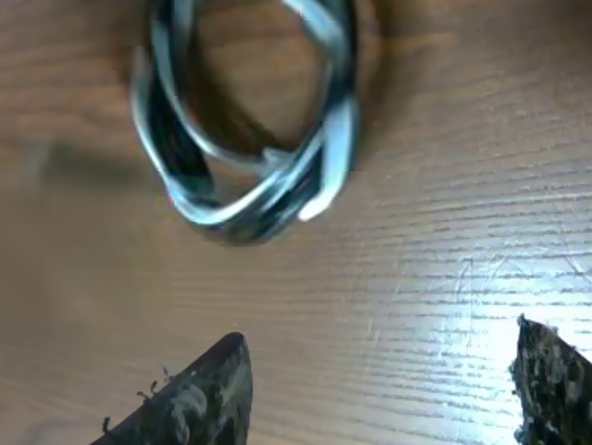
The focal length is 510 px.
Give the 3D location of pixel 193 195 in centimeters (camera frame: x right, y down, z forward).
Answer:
(-4.4, -1.2, 23.3)

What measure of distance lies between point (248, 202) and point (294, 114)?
3.9 cm

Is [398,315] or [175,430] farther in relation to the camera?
[398,315]

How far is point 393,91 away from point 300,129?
4.4cm

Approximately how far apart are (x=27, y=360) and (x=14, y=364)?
0.021 m

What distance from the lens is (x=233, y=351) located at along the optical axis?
0.310 ft

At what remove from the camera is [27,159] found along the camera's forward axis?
0.328 metres

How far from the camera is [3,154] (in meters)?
0.342

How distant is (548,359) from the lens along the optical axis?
80 mm

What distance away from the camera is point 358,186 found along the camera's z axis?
194 millimetres

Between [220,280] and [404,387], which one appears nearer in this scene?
[404,387]

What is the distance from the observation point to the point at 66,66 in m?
0.284

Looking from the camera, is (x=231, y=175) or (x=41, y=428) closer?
(x=231, y=175)

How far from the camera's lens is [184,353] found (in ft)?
0.924

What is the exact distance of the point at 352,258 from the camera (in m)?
0.203

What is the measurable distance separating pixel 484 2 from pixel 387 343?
13.0cm

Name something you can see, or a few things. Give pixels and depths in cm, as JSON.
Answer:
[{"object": "coil", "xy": [250, 93], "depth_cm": 21.5}]

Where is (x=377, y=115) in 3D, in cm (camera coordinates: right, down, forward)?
(3.0, -3.9, 18.2)
